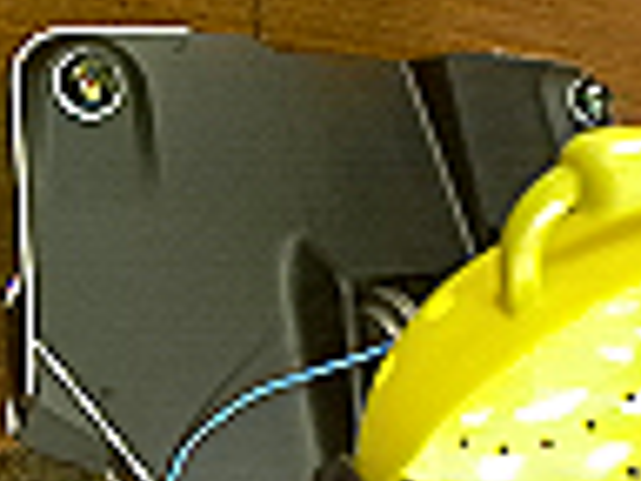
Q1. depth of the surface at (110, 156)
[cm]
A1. Approximately 45.8 centimeters.

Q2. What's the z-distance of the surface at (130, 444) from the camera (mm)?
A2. Approximately 411 millimeters.

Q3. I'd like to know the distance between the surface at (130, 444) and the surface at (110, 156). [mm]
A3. Approximately 215 millimeters.

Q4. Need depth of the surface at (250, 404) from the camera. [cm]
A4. Approximately 44.8 centimeters.

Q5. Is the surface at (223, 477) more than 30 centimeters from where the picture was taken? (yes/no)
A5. Yes.

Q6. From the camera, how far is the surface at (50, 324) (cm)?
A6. Approximately 41.2 centimeters.

